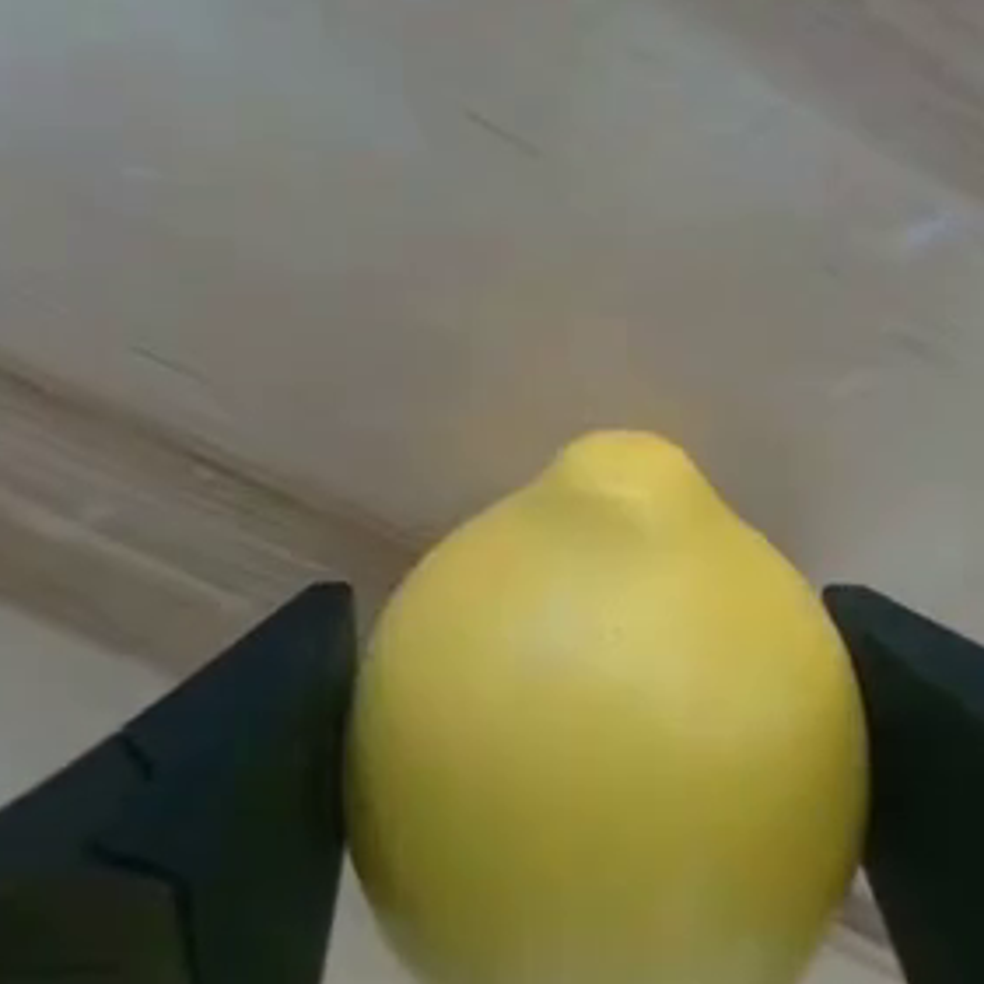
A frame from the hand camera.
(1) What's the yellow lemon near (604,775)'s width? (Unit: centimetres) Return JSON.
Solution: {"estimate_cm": 4.4}
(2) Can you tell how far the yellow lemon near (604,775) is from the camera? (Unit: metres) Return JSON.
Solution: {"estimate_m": 0.082}
